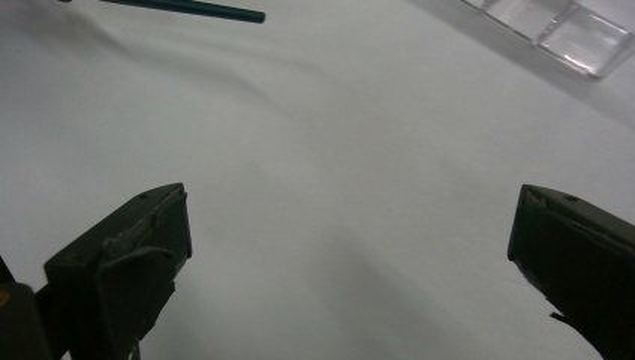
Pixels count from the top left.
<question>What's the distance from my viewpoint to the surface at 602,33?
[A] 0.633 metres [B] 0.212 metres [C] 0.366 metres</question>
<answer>B</answer>
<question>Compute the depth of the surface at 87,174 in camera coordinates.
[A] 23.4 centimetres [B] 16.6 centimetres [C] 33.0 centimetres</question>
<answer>B</answer>
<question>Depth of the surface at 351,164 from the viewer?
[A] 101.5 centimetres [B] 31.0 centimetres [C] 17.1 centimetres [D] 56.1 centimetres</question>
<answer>C</answer>
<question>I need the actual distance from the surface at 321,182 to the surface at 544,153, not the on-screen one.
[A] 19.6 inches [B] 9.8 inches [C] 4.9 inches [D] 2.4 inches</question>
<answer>C</answer>
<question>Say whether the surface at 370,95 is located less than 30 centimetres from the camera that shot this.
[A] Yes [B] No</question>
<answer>A</answer>
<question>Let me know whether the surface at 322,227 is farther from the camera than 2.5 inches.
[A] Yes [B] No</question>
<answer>A</answer>
